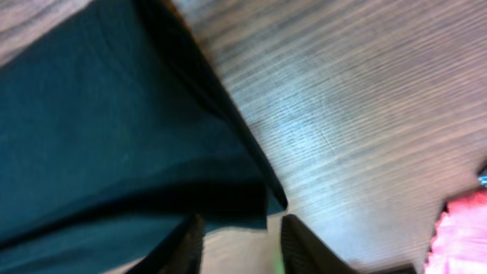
[request] Looking at the wrist camera feed, what's the up/down separation between the coral-red garment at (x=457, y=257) and the gripper's pointing line?
[reply] down 14.6 cm
[request] Along the approach vector, what's the offset from the TCP to the coral-red garment?
[reply] 10.7 cm
[request] Relative to my gripper, is the black fabric at (x=131, y=153) on the left or the right?
[reply] left
[request] Side of the coral-red garment with respect to the end effector: left or right?
[reply] right
[request] Report the distance the black fabric at (x=131, y=153) lies ahead of the fingertips along the gripper's heading.
[reply] 5.9 cm
